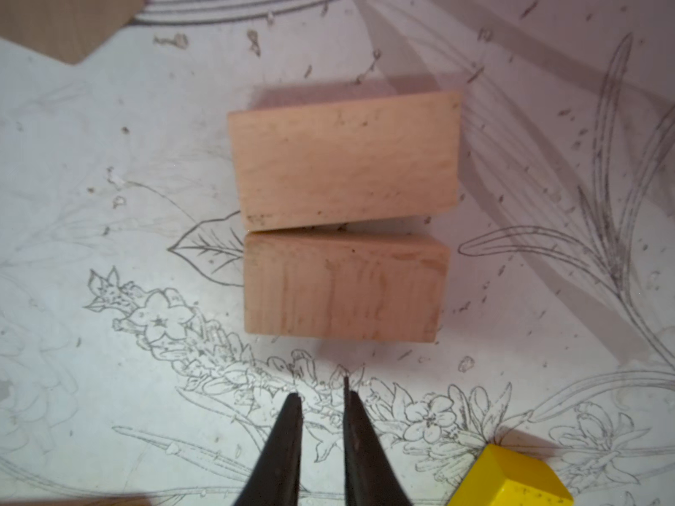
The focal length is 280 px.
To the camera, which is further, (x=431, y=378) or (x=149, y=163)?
(x=431, y=378)

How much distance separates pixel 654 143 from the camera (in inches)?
3.69

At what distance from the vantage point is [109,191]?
0.086 meters

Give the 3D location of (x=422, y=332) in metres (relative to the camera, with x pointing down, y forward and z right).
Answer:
(0.023, 0.090, 0.026)

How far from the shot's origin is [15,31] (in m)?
0.058

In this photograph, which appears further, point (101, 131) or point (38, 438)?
point (38, 438)

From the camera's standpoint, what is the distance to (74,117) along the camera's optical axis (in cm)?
8.0

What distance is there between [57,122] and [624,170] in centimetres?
17.7

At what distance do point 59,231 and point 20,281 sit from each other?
2.4cm

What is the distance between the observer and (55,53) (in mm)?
68

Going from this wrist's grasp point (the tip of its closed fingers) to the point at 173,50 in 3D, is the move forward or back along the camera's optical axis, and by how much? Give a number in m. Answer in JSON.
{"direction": "back", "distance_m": 0.019}

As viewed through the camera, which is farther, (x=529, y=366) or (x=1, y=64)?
(x=529, y=366)

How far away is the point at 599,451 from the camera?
0.127m

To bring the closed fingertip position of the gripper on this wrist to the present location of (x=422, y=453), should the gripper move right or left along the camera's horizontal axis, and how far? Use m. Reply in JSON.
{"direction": "right", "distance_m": 0.039}

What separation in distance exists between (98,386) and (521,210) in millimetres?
164

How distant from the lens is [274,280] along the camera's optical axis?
83mm

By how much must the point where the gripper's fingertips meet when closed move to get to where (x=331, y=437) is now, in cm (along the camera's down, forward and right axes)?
(2.1, 2.1, 0.2)

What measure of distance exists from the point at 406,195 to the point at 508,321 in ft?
0.213

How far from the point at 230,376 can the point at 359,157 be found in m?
0.088

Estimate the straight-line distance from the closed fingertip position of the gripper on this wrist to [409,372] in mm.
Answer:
36

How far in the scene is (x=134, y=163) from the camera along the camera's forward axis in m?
0.084

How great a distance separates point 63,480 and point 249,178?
5.82 inches

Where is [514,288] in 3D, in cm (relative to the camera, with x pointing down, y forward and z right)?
(1.2, 10.4, 6.2)

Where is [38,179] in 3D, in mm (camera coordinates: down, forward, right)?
(-21, 84, -94)

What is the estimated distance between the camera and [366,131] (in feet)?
0.240
